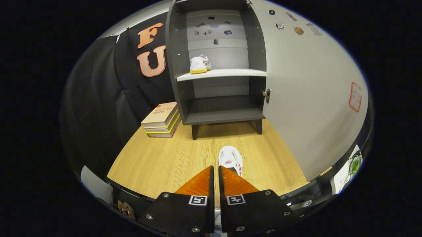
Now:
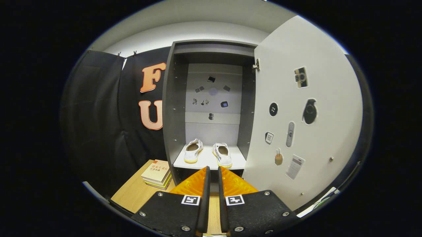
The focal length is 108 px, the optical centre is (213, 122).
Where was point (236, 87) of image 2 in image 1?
[237, 21]
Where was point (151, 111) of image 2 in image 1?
[151, 59]
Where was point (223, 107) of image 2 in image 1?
[227, 34]
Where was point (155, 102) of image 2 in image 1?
[155, 50]
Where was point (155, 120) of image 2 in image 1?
[155, 65]
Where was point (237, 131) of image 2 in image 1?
[247, 56]
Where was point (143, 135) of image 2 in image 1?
[145, 87]
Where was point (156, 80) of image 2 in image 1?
[153, 34]
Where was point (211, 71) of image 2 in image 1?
[210, 13]
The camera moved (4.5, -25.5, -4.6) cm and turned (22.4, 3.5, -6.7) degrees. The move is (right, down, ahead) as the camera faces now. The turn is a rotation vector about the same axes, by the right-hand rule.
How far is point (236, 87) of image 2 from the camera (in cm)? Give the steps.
Same point in image 1: (237, 21)
Lens distortion: too large to triangulate
Estimated depth ≈ 63.7 cm
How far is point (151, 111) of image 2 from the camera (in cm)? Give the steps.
Same point in image 1: (151, 59)
Lens distortion: too large to triangulate
Estimated depth ≈ 79.9 cm
